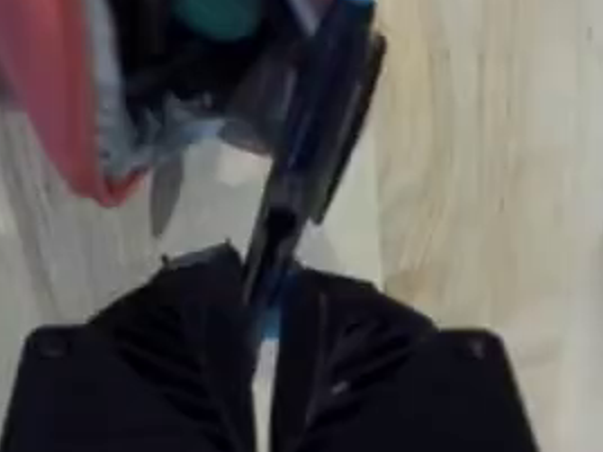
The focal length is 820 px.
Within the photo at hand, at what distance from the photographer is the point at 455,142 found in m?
0.33

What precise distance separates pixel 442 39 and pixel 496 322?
13.4cm

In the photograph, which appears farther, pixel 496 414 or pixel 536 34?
pixel 536 34

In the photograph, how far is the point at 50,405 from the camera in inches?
5.17

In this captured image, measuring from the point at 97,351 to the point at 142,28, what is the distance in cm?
12.8

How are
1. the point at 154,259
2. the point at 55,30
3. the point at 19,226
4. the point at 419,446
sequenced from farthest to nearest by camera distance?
the point at 154,259
the point at 19,226
the point at 55,30
the point at 419,446

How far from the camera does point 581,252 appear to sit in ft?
1.24

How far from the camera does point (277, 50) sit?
0.25 m

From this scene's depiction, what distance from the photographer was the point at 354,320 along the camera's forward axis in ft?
0.51

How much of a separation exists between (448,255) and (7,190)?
0.18 m

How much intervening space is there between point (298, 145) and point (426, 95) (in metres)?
0.15

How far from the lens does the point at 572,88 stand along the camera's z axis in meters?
0.34

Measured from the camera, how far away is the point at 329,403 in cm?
13.6

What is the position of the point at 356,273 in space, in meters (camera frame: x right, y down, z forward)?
(0.022, 0.019, 0.338)

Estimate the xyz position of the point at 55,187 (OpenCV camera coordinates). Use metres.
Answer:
(-0.086, -0.013, 0.283)

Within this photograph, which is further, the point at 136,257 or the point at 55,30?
the point at 136,257

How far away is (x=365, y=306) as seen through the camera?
6.28 inches

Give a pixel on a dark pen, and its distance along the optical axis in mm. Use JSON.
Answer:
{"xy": [307, 122], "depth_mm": 184}
